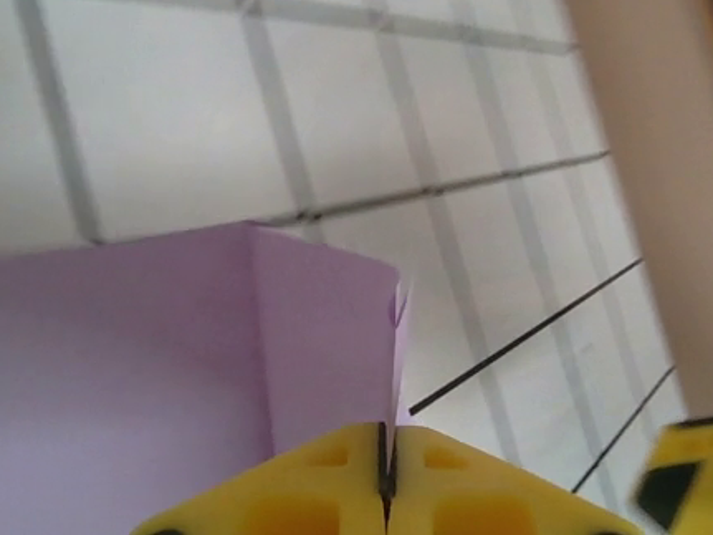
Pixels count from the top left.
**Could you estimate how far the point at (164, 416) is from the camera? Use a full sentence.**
The distance between the lens and the point at (164, 416) is 22.2 centimeters.

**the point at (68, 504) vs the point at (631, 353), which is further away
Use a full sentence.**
In terms of distance to the camera, between the point at (68, 504) and the point at (631, 353) the larger belongs to the point at (631, 353).

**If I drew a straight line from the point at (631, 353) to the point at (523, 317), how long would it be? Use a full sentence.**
The direct distance between the point at (631, 353) and the point at (523, 317) works out to 16.6 centimeters.

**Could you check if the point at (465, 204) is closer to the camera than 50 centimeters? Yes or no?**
yes

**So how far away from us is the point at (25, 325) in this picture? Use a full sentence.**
Looking through the camera, the point at (25, 325) is about 19.5 centimeters away.

